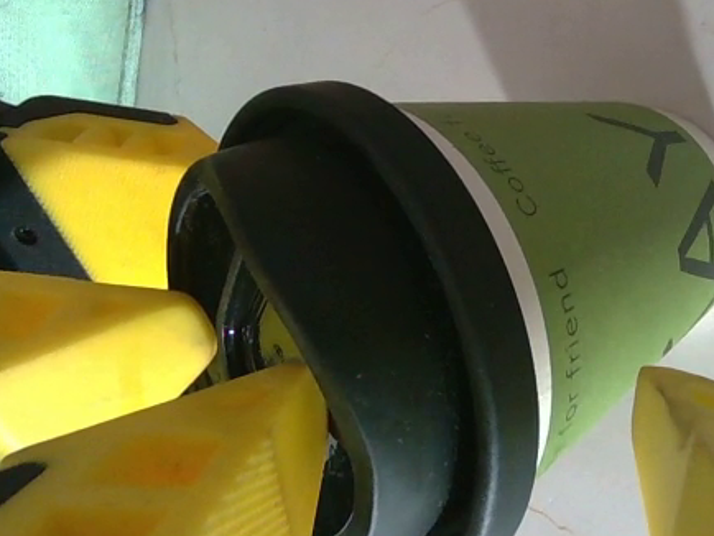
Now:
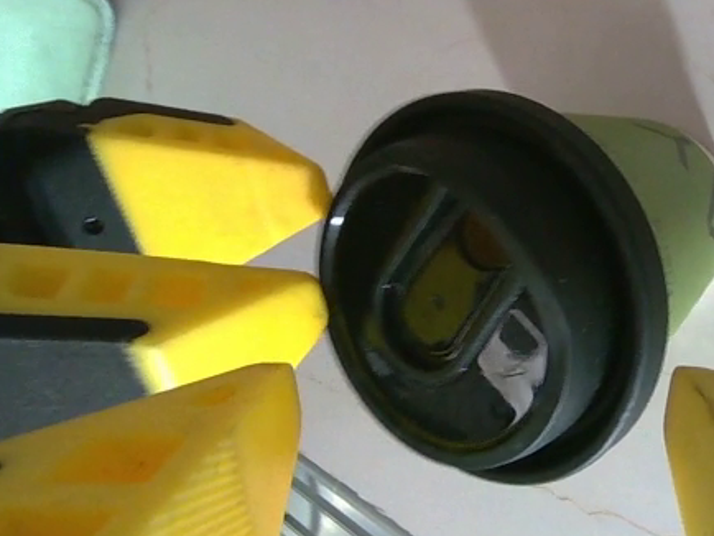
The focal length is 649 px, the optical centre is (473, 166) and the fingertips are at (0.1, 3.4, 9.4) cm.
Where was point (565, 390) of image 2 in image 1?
[374, 515]
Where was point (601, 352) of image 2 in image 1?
[439, 463]
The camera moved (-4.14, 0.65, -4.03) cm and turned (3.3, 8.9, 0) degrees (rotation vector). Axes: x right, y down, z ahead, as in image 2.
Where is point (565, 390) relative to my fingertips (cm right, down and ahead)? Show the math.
Match in image 1: (374, 515)
Lens distortion: small
Without the rotation = (374, 515) rotated by (-3.3, -8.9, 0) degrees = (262, 579)
Parallax in x = 262 - 565 = -303 px
Pixels from centre = 262 - 473 = -211 px
Depth = (focal length · move right - pixels from centre · move ahead) / parallax = (649 · (-4.14) - (-211) · (-4.03)) / (-303) = (-2686.86 - 850.33) / (-303) = -3537.19 / (-303) = 11.7 cm
Right of the camera = (x - centre x) · depth / focal length = (565 - 473) · 11.7 / 649 = 1.7 cm
Down from the camera = (y - centre y) · depth / focal length = (390 - 166) · 11.7 / 649 = 4.0 cm
From the fingertips = (right, down, depth) - fingertips = (1.7, 4.0, 11.7) - (0.1, 3.4, 9.4) = (1.6, 0.6, 2.3) cm
Would the fingertips close on that exact spot? no
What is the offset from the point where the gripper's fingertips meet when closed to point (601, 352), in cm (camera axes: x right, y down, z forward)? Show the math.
Match in image 1: (439, 463)
Lens distortion: small
Without the rotation = (439, 463) rotated by (-3.3, -8.9, 0) degrees = (334, 516)
Parallax in x = 334 - 601 = -267 px
Pixels from centre = 334 - 473 = -139 px
Depth = (focal length · move right - pixels from centre · move ahead) / parallax = (649 · (-4.14) - (-139) · (-4.03)) / (-267) = (-2686.86 - 560.17) / (-267) = -3247.03 / (-267) = 12.2 cm
Right of the camera = (x - centre x) · depth / focal length = (601 - 473) · 12.2 / 649 = 2.4 cm
Down from the camera = (y - centre y) · depth / focal length = (352 - 166) · 12.2 / 649 = 3.5 cm
From the fingertips = (right, down, depth) - fingertips = (2.4, 3.5, 12.2) - (0.1, 3.4, 9.4) = (2.3, 0.1, 2.8) cm
Would the fingertips close on that exact spot? no
